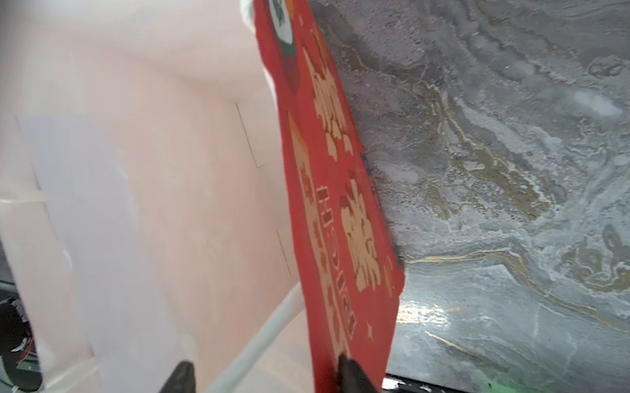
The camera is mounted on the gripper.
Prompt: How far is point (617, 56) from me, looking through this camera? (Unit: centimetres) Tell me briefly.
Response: Seen from the camera, point (617, 56) lies at a depth of 30.1 cm.

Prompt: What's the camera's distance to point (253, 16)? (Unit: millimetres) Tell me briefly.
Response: The distance between the lens and point (253, 16) is 66 mm.

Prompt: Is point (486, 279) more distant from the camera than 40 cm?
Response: No.

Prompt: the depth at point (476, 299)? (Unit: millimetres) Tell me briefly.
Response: From the viewpoint of this photo, point (476, 299) is 336 mm away.

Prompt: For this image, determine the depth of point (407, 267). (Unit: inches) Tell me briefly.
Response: Seen from the camera, point (407, 267) lies at a depth of 13.6 in.

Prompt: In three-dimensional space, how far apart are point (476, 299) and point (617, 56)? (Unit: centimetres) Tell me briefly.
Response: The estimated distance from point (617, 56) to point (476, 299) is 21.2 cm.

